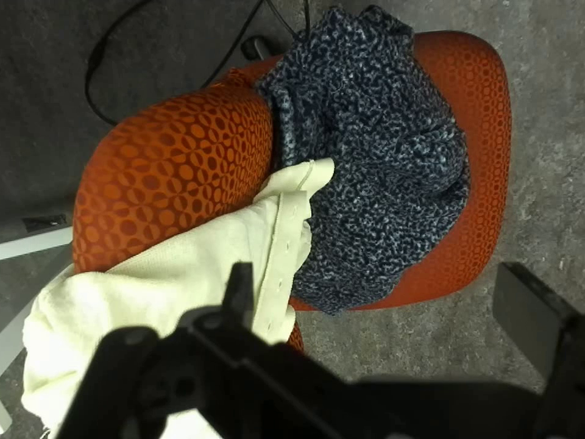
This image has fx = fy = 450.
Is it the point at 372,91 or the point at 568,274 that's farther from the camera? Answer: The point at 568,274
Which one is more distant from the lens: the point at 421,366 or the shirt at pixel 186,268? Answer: The point at 421,366
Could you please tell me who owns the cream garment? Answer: Sorry, the photo can't show that.
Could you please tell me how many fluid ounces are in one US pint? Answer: There are 16 US fluid ounces in one US pint.
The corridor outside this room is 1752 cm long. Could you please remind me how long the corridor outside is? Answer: The corridor outside is 1752 cm long.
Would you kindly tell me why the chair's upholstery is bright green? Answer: It's actually orange, not green.
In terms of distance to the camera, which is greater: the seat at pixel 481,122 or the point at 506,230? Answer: The point at 506,230
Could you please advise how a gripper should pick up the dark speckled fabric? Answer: Pinch a raised fold gently, then lift slowly so it doesn't snag on the chair.
